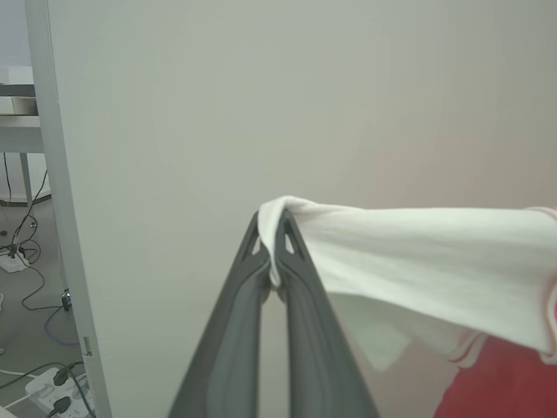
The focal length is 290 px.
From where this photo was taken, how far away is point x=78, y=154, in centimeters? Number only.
28.1
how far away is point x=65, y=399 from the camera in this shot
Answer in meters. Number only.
0.634
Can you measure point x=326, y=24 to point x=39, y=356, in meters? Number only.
1.092
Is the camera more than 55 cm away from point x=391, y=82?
No.
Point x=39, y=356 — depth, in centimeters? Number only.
77.4
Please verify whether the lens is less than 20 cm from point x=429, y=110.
No.
